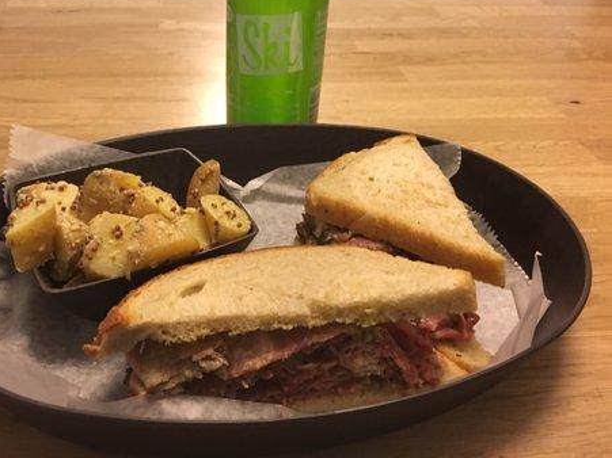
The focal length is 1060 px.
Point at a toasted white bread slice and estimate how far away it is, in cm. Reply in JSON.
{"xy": [282, 294], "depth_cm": 39.6}
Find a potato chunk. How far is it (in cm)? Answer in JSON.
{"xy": [37, 221], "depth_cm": 41.3}
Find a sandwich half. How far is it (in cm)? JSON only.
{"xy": [296, 327], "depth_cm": 39.5}
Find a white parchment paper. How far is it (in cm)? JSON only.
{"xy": [56, 338], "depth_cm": 42.3}
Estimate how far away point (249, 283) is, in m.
0.403
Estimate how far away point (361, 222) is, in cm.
46.7
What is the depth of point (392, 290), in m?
0.396
